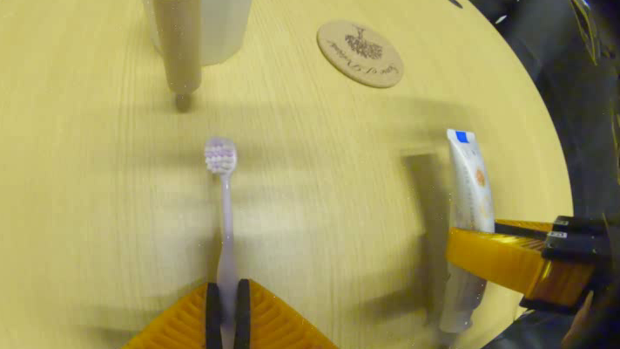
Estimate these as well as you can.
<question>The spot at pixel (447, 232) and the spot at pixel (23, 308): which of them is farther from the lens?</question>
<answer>spot at pixel (447, 232)</answer>
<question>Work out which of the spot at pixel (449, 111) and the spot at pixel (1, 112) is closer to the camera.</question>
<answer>spot at pixel (1, 112)</answer>
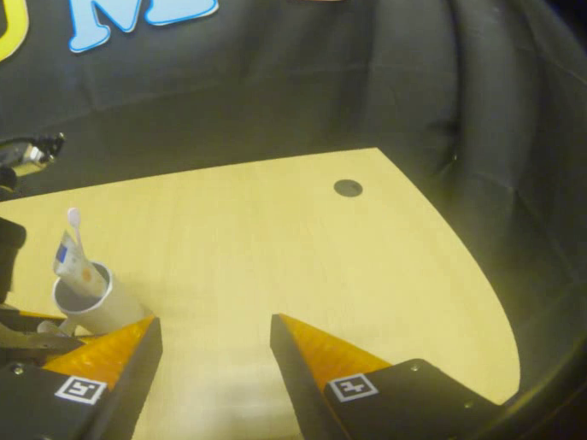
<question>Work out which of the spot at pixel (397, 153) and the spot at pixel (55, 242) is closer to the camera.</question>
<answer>spot at pixel (55, 242)</answer>
